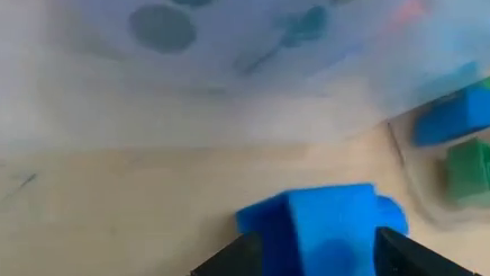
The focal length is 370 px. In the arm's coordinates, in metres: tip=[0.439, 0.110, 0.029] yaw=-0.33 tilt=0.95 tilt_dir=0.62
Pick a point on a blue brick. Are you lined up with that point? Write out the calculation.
Blue brick: pixel (316, 243)
Spot straight below the gripper: (316, 239)
Error right in the image ≈ -0.007 m
Error up in the image ≈ -0.004 m
Image right, in the arm's axes = (cos(yaw), sin(yaw)) = (cos(-0.33), sin(-0.33)) = (0.946, -0.324)
Image up, in the arm's axes = (-sin(yaw), cos(yaw)) = (0.324, 0.946)
Move = error right * image right + error up * image up = -0.007 * (0.946, -0.324) + (-0.004) * (0.324, 0.946) = (-0.008, -0.002) m
Target = tip + move = (0.439, 0.110) + (-0.008, -0.002) = (0.431, 0.108) m
Distance to move = sqrt((-0.008)^2 + (-0.002)^2) = 0.008 m
Lined up (within 0.02 m)? 0.008 < 0.02, so yes
